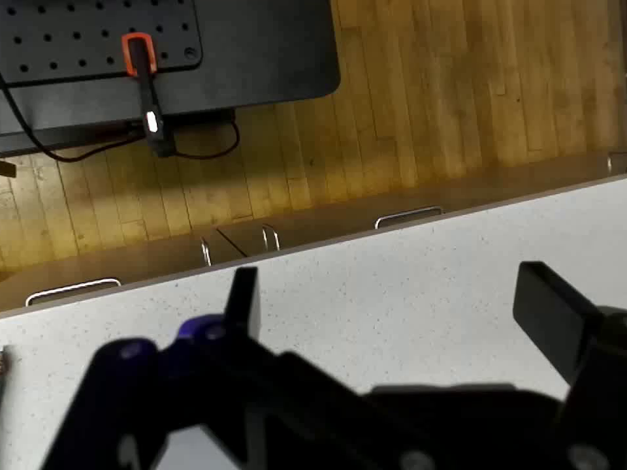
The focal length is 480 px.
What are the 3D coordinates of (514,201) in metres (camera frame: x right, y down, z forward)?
(0.239, -0.040, 0.573)

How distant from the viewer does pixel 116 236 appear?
1263 mm

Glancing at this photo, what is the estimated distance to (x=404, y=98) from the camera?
1460 mm

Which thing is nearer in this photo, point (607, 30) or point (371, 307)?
point (371, 307)

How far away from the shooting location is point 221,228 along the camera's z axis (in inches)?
48.15

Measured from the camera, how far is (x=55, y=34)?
1.386ft

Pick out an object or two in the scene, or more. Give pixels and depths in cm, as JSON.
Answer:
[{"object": "white counter", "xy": [398, 319], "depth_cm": 53.7}, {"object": "black table", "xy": [261, 59], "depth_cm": 48.1}]

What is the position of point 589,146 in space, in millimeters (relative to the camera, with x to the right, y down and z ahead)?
(956, -307, 1682)

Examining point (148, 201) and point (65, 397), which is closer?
point (65, 397)

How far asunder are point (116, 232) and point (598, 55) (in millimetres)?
1665

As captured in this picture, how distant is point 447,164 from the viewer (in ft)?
5.014

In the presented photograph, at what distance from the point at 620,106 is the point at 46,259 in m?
1.904

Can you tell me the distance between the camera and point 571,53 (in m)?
1.619

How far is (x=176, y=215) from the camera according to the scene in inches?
51.17

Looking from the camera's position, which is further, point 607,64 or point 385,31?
point 607,64

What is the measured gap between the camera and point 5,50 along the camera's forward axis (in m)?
0.413

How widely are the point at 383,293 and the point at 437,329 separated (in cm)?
8.2

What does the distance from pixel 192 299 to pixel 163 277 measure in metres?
0.039
